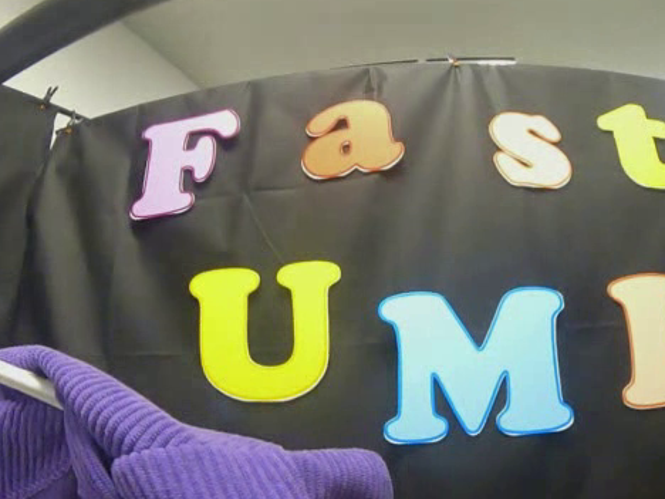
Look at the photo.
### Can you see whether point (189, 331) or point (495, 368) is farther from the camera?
point (189, 331)

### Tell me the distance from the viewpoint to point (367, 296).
34.8 in

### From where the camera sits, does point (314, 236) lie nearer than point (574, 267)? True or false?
false

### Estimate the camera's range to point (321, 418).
31.4 in

